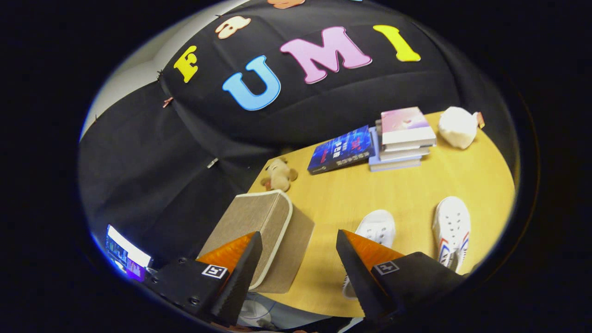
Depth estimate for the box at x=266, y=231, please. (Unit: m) 0.27 meters.
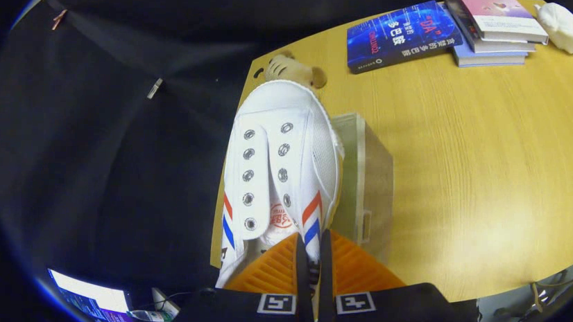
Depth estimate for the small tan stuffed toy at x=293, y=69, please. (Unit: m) 0.53 meters.
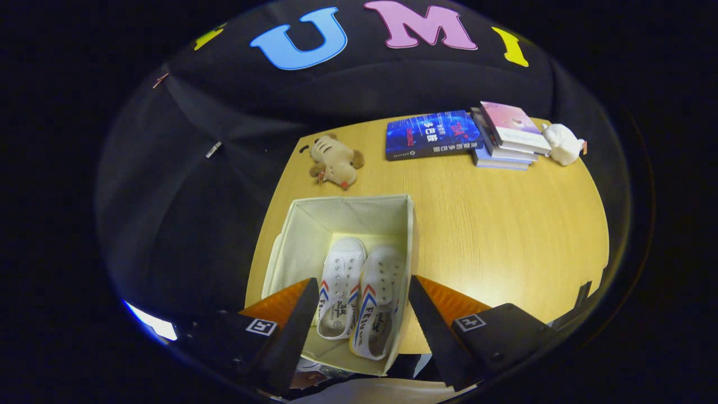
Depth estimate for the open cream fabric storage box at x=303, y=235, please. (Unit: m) 0.31 meters.
